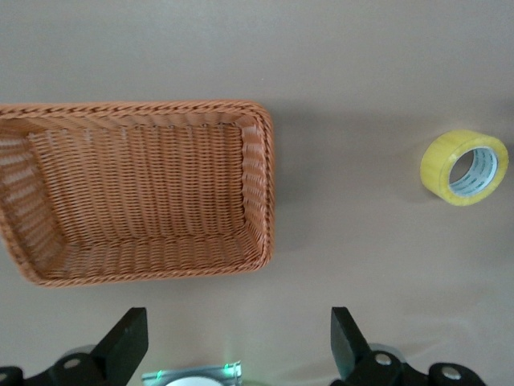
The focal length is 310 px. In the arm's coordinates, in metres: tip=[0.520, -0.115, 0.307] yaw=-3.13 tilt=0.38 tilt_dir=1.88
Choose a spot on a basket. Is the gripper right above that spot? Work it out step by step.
Basket: at (259, 185)
Spot straight below the gripper: (225, 148)
Error right in the image ~ 0.042 m
Error up in the image ~ -0.043 m
Image right, in the arm's axes = (cos(yaw), sin(yaw)) = (cos(-3.13), sin(-3.13)) = (-1.000, -0.012)
Image up, in the arm's axes = (-sin(yaw), cos(yaw)) = (0.012, -1.000)
Move = error right * image right + error up * image up = 0.042 * (-1.000, -0.012) + (-0.043) * (0.012, -1.000) = (-0.043, 0.042) m
Target = tip + move = (0.520, -0.115) + (-0.043, 0.042) = (0.477, -0.073) m
Length of the move = sqrt((-0.043)**2 + 0.042**2) = 0.060 m
Lined up (within 0.02 m)? 0.060 >= 0.02, so no
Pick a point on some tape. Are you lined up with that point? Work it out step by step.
Tape: at (438, 165)
Spot straight below the gripper: (225, 148)
Error right in the image ~ 0.309 m
Error up in the image ~ -0.035 m
Image right, in the arm's axes = (cos(yaw), sin(yaw)) = (cos(-3.13), sin(-3.13)) = (-1.000, -0.012)
Image up, in the arm's axes = (-sin(yaw), cos(yaw)) = (0.012, -1.000)
Move = error right * image right + error up * image up = 0.309 * (-1.000, -0.012) + (-0.035) * (0.012, -1.000) = (-0.309, 0.031) m
Target = tip + move = (0.520, -0.115) + (-0.309, 0.031) = (0.211, -0.084) m
Length of the move = sqrt((-0.309)**2 + 0.031**2) = 0.311 m
Lined up (within 0.02 m)? 0.311 >= 0.02, so no
